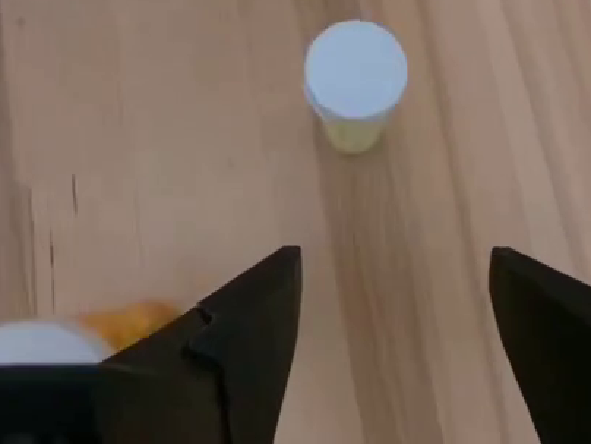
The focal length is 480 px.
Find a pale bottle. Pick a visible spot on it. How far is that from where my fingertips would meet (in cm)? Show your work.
Where the fingertips would meet: at (402, 266), depth ≈ 10.9 cm
Pale bottle: at (356, 69), depth ≈ 12.3 cm
Forward = object depth − fingertip depth = 12.3 − 10.9 = 1.4 cm
Right of the fingertips ≈ -1.1 cm
Down from the fingertips ≈ -4.8 cm
Straight-line distance = √(forward² + right² + down²) = √(1.4² + (-1.1)² + (-4.8)²) = 5.1 cm
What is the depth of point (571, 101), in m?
0.183
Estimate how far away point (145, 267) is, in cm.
17.2
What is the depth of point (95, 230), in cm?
17.4
